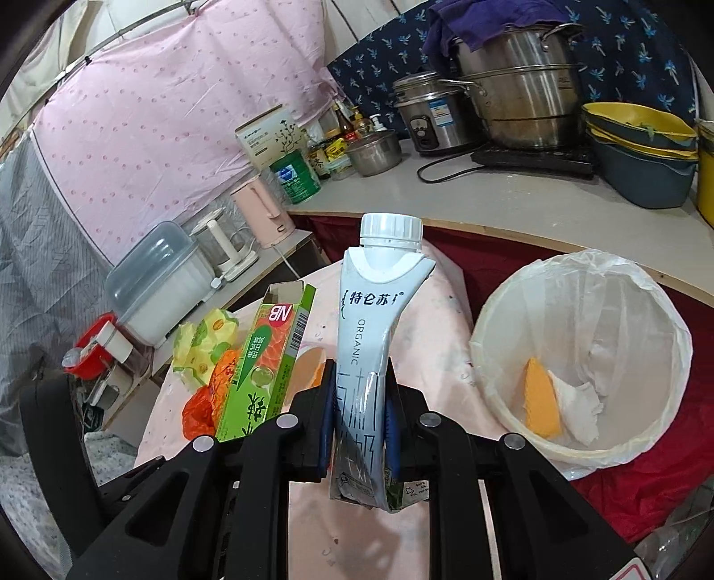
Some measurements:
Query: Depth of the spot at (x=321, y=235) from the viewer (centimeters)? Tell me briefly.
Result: About 103.4 cm.
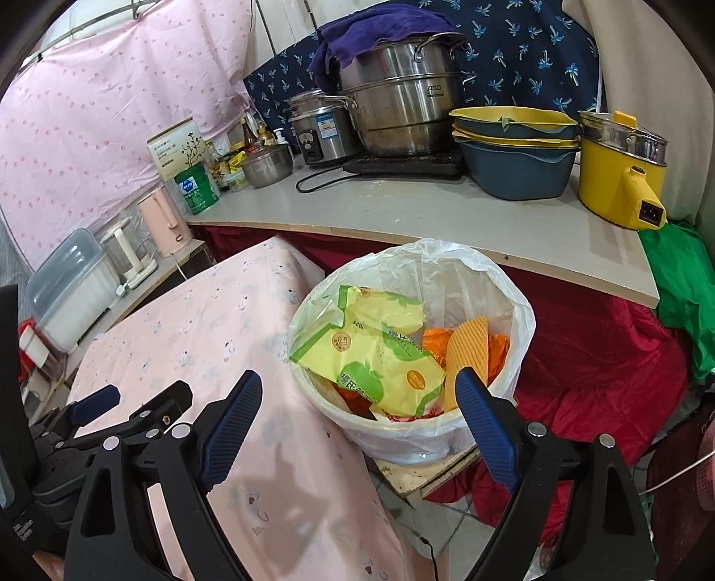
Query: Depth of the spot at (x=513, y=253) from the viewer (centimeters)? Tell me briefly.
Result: About 29.0 cm.
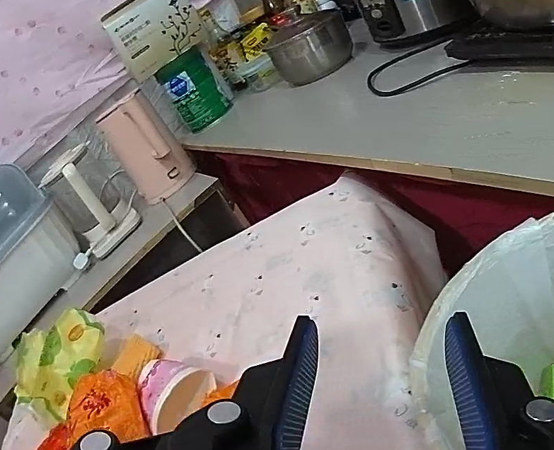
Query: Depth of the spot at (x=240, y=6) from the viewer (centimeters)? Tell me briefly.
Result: About 126.9 cm.
